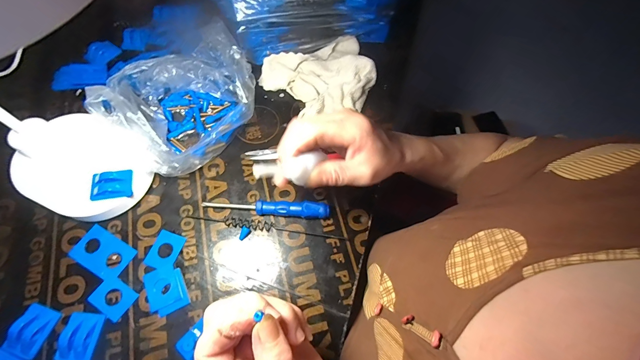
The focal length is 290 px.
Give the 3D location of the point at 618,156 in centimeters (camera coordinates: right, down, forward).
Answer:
(21.5, -1.7, 20.6)

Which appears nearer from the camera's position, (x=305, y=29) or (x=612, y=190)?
(x=612, y=190)

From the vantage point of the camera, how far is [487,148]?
0.355m

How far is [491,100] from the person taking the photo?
0.766m

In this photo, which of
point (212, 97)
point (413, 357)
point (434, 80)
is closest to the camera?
point (413, 357)

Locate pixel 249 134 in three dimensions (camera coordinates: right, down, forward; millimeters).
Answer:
(-97, -63, 396)

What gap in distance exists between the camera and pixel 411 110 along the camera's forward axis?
83.9 centimetres

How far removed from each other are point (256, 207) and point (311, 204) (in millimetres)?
66

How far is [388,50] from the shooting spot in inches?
28.54

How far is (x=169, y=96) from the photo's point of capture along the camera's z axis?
404mm

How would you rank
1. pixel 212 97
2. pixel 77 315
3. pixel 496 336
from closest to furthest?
1. pixel 496 336
2. pixel 77 315
3. pixel 212 97

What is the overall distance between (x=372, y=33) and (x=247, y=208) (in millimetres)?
331

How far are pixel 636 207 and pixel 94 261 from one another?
1.574ft

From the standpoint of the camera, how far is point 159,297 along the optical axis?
309mm

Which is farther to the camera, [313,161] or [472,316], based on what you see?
[313,161]

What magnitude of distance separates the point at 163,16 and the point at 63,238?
363mm

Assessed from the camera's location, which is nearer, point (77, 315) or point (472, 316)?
point (472, 316)

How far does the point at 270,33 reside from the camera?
41.0cm

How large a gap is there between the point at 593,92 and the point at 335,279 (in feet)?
2.562

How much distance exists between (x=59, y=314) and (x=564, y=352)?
1.417 ft

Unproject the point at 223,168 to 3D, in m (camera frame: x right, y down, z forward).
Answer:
(-0.127, -0.015, 0.376)

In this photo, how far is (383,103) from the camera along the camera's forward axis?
84.4cm

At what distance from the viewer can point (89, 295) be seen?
1.008 feet
